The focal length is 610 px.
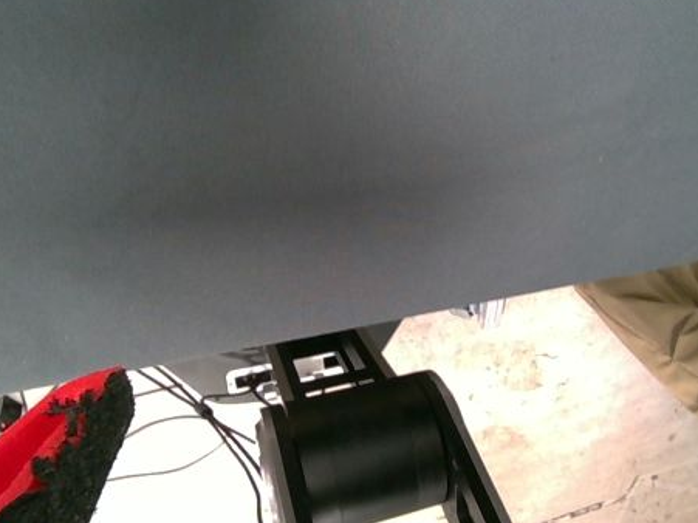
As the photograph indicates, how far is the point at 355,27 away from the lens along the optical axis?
0.16 meters

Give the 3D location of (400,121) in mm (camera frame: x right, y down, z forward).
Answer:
(16, -43, 184)

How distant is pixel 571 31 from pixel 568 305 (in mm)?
1474

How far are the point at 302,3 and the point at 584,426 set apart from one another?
6.624ft

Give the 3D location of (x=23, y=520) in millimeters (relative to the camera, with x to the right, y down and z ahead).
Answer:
(-36, 29, 69)

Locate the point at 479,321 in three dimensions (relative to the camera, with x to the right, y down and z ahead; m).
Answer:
(0.324, 0.148, 1.494)

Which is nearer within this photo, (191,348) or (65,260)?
(65,260)

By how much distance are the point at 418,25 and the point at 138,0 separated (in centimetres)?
7.3

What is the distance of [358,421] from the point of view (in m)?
0.52

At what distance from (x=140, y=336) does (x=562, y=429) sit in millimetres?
1923

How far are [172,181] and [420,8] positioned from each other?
85 mm

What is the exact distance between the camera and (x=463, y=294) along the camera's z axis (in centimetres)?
23.5

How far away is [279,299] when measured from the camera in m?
0.21

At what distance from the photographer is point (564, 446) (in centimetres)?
196.0

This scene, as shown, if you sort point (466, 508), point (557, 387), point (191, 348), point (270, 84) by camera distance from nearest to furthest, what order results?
point (270, 84) → point (191, 348) → point (466, 508) → point (557, 387)

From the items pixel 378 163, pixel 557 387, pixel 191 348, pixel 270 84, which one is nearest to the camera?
pixel 270 84

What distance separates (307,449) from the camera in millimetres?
506

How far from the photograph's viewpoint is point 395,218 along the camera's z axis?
204 millimetres

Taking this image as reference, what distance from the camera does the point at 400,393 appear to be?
0.54 metres

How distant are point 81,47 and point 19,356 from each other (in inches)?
3.99

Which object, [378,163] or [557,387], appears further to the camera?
[557,387]

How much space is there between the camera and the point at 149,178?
0.562 ft

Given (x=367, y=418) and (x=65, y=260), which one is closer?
(x=65, y=260)
